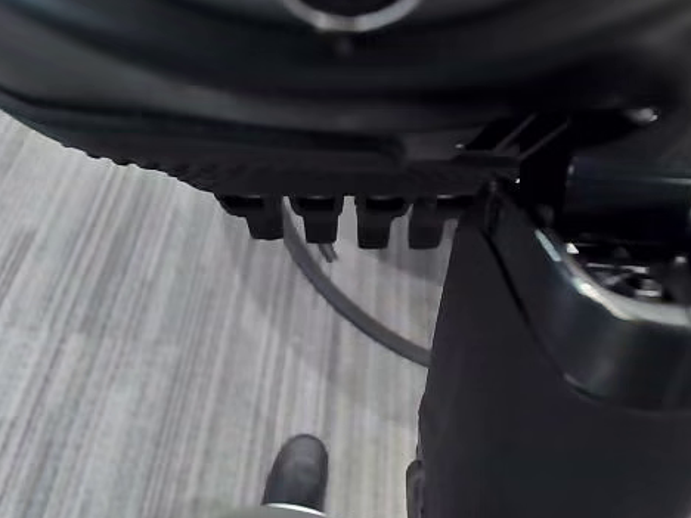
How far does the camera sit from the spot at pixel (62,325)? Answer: Maybe 57.5 cm.
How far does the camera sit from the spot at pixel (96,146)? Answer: Maybe 6.2 cm.
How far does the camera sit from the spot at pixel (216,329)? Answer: Maybe 60.7 cm.
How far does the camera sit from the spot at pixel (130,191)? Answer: Maybe 67.1 cm.
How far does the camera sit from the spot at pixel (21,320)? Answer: Maybe 56.9 cm.
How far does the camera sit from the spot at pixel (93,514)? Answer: Maybe 49.4 cm.
